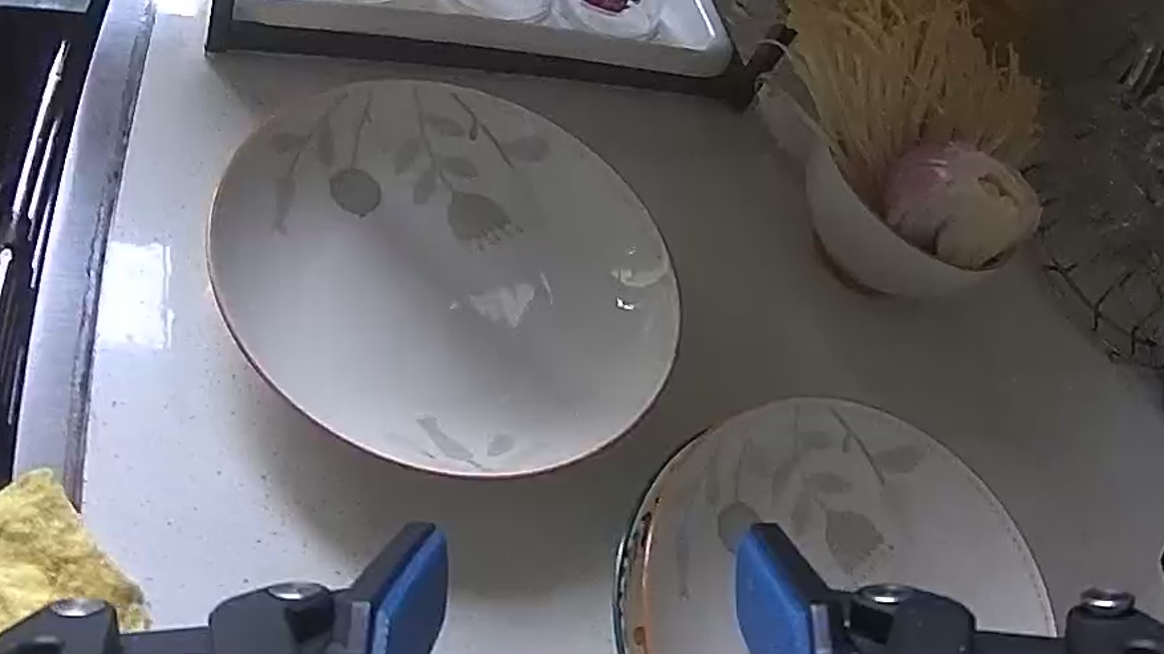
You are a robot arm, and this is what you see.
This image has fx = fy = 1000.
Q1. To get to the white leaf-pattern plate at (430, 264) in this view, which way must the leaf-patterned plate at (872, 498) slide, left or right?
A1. left

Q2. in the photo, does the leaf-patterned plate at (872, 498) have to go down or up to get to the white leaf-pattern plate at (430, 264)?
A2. up

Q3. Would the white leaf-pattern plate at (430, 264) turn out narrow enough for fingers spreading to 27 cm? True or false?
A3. true

